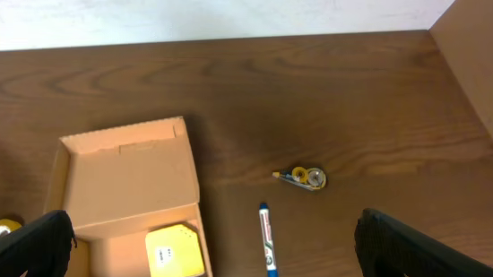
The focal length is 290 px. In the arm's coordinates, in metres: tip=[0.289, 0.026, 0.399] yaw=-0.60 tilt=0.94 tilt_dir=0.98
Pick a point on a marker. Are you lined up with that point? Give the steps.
Marker: pixel (264, 212)
Where the gripper would land if it went straight down: (212, 276)
Offset right in the image ≈ 0.086 m
Offset up in the image ≈ 0.099 m
Image right, in the arm's axes = (cos(yaw), sin(yaw)) = (cos(-0.60), sin(-0.60)) = (0.825, -0.565)
Image up, in the arm's axes = (-sin(yaw), cos(yaw)) = (0.565, 0.825)
Move = offset right × image right + offset up × image up = 0.086 × (0.825, -0.565) + 0.099 × (0.565, 0.825) = (0.127, 0.033) m
Target = tip + move = (0.289, 0.026) + (0.127, 0.033) = (0.416, 0.059) m
Distance to move = √(0.127² + 0.033²) = 0.131 m
Lined up (within 0.02 m)? 0.131 ≥ 0.02, so no
